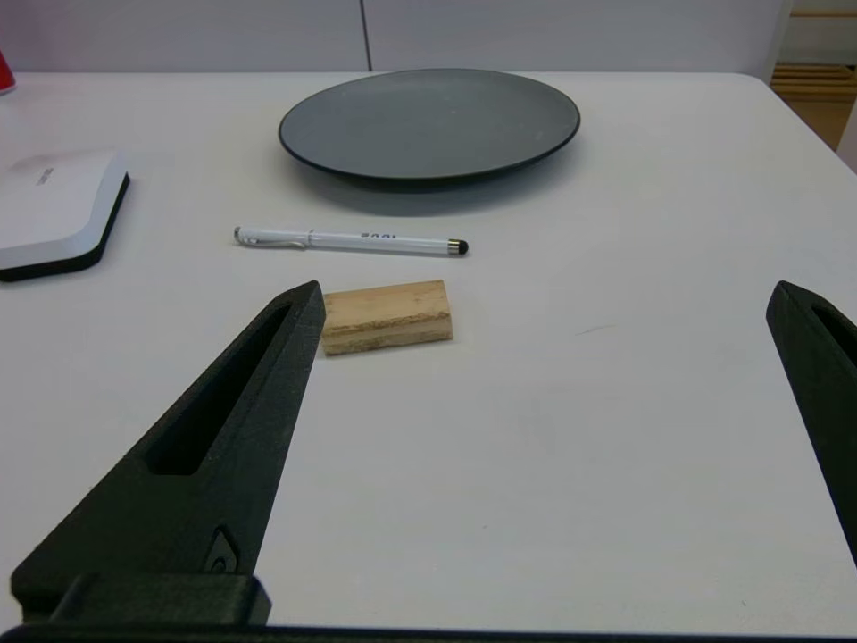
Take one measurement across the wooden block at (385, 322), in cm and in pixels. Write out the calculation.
Physical span ≈ 2.8 cm
Edge pixels: (381, 287), (388, 346)
Span in the image = √((388 − 381)² + (346 − 287)²) = 59 px
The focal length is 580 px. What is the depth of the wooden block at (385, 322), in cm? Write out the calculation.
Depth = focal length × physical span / span in the image = 580 × 2.8 / 59 = 27.5 cm
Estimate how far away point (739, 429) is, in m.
0.219
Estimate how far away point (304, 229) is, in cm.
34.4
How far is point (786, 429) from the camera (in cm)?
21.9
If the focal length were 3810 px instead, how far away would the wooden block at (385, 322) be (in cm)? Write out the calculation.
Depth = focal length × physical span / span in the image = 3810 × 2.8 / 59 = 180.8 cm
